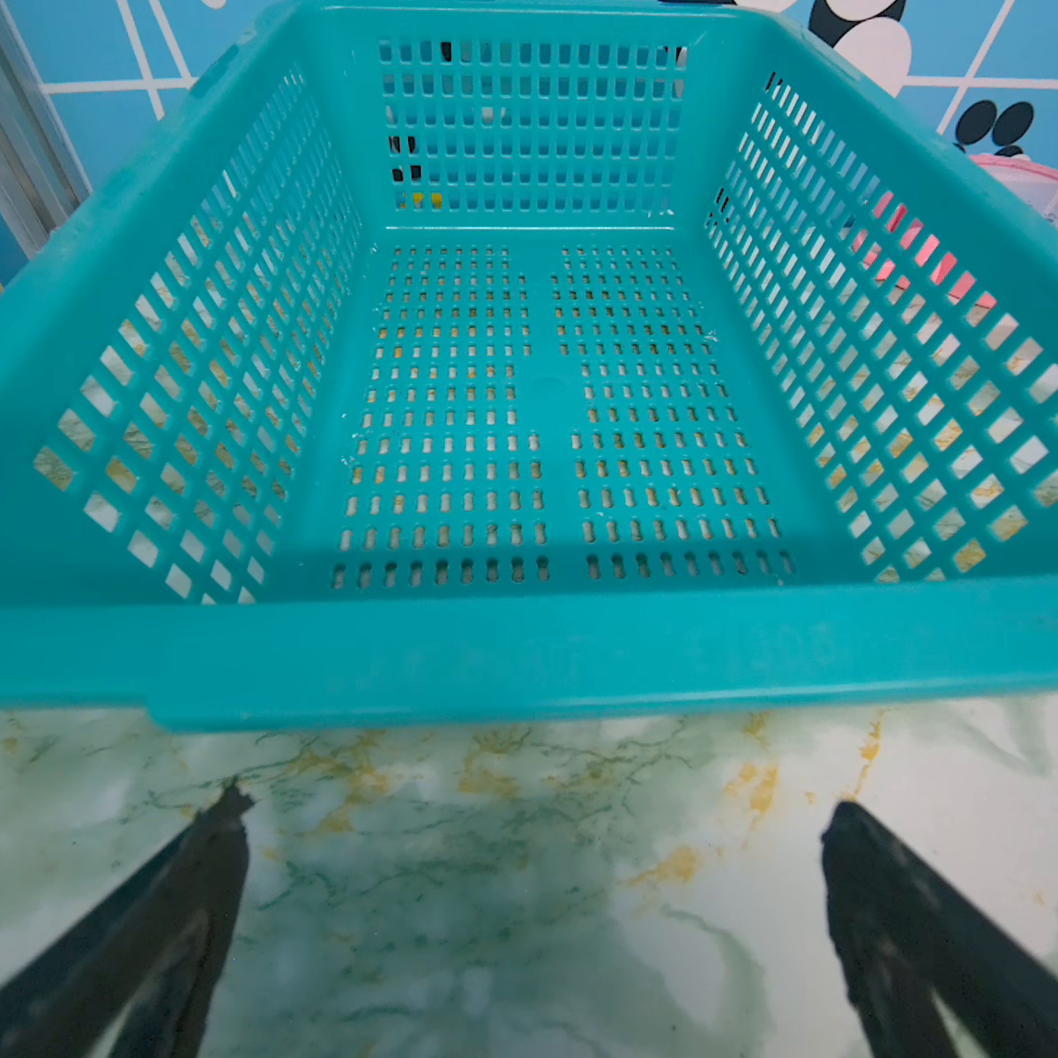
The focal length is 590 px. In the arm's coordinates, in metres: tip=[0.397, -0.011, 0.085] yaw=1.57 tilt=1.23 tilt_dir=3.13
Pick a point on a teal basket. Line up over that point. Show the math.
Teal basket: pixel (474, 660)
Where the gripper would land: (516, 928)
Error right in the picture ≈ -0.007 m
Error up in the picture ≈ 0.013 m
Picture right, in the arm's axes = (cos(yaw), sin(yaw)) = (cos(1.57), sin(1.57)) = (0.001, 1.000)
Picture up, in the arm's axes = (-sin(yaw), cos(yaw)) = (-1.000, 0.001)
Move = error right × picture right + error up × picture up = -0.007 × (0.001, 1.000) + 0.013 × (-1.000, 0.001) = (-0.013, -0.007) m
Target = tip + move = (0.397, -0.011) + (-0.013, -0.007) = (0.384, -0.018) m
Distance to move = √((-0.013)² + (-0.007)²) = 0.015 m
Lined up already (within 0.02 m)? 0.015 < 0.02, so yes
